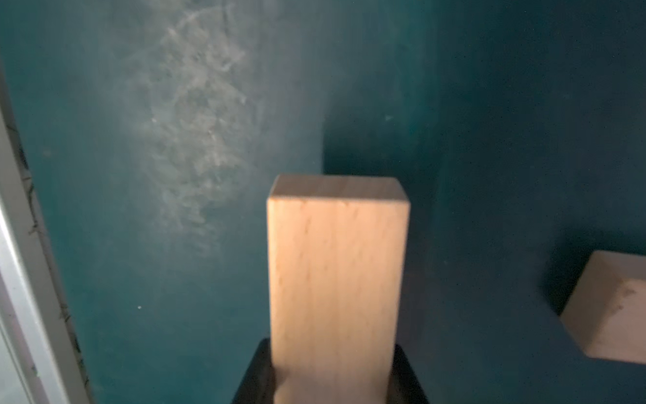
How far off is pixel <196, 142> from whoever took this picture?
10.1 cm

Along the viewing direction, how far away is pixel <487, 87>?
9.1 cm

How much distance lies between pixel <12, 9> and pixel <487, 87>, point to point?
13.5 cm

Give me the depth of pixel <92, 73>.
9.4 cm

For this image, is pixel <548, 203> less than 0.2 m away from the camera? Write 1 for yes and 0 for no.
1

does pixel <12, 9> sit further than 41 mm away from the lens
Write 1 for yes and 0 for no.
1

